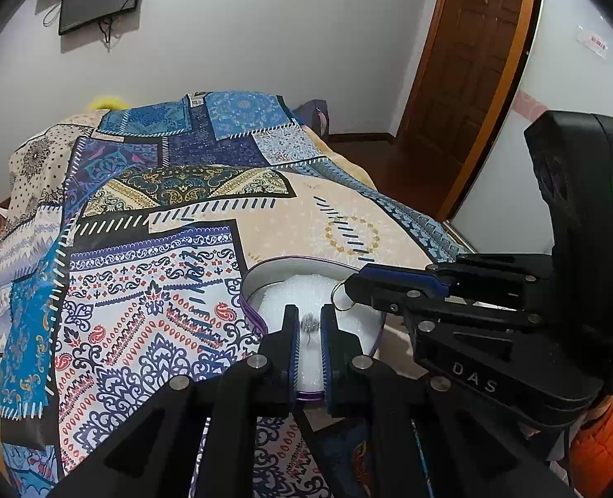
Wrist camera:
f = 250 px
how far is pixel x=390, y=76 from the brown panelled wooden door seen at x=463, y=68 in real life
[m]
0.578 metres
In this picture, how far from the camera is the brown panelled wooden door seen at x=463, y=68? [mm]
1135 millimetres
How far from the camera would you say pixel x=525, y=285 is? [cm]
9.7 centimetres
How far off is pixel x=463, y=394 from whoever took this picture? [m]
0.058 metres
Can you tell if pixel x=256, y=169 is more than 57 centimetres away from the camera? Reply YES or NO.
NO
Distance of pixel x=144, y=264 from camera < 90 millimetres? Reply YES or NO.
NO
